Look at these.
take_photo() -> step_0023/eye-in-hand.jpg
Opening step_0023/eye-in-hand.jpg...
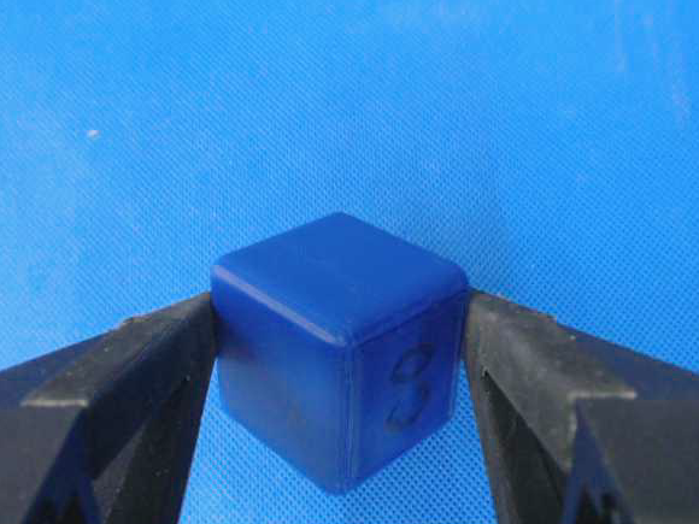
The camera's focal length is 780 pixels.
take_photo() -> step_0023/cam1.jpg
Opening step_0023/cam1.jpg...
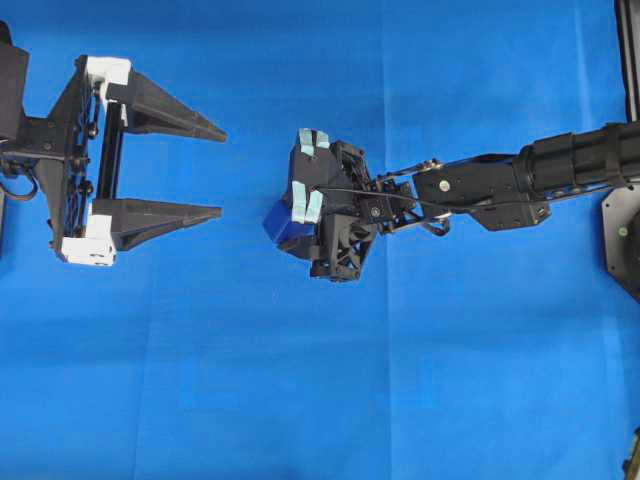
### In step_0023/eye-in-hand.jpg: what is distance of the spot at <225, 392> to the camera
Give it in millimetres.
157 millimeters, roughly.

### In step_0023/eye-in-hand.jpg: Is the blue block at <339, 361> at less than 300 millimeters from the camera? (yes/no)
yes

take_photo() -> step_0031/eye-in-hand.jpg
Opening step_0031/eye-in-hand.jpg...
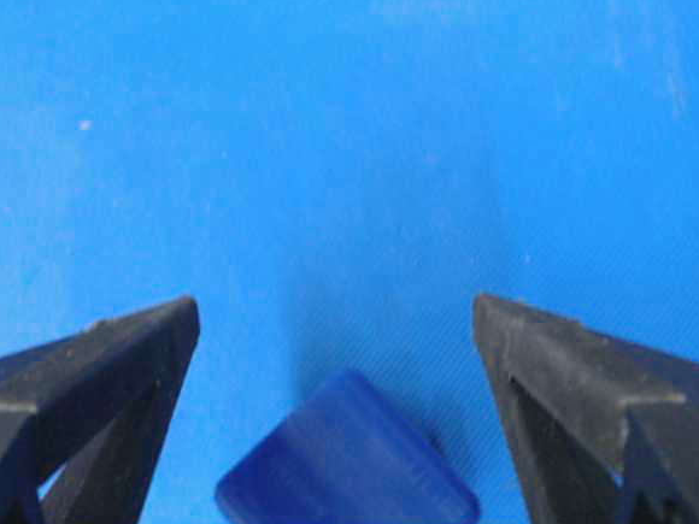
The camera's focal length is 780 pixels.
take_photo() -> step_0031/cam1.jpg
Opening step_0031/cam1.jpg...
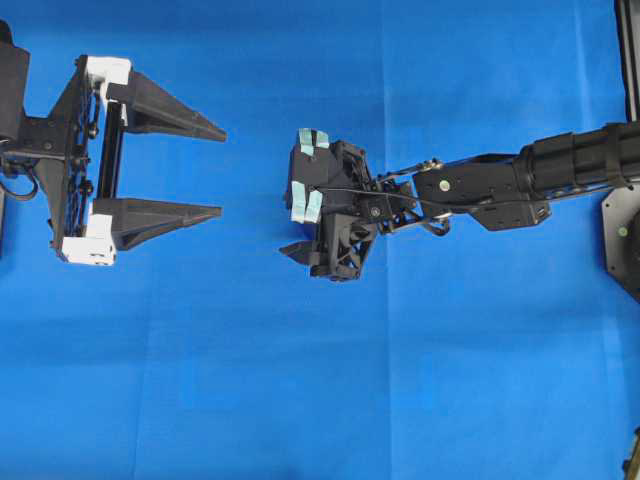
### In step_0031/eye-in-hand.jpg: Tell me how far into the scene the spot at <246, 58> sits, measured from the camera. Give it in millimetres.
Depth: 226 millimeters.

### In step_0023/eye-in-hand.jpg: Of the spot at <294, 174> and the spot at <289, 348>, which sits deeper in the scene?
The spot at <294, 174>, by depth.

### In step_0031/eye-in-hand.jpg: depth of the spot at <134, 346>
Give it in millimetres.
Close to 123 millimeters.

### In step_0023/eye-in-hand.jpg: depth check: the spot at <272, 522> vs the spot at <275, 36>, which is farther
The spot at <275, 36> lies farther out.

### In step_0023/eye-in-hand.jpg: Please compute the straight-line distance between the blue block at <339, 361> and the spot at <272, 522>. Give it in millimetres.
Roughly 81 millimeters.

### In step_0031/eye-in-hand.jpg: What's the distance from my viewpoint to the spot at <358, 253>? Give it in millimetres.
Its depth is about 213 millimeters.

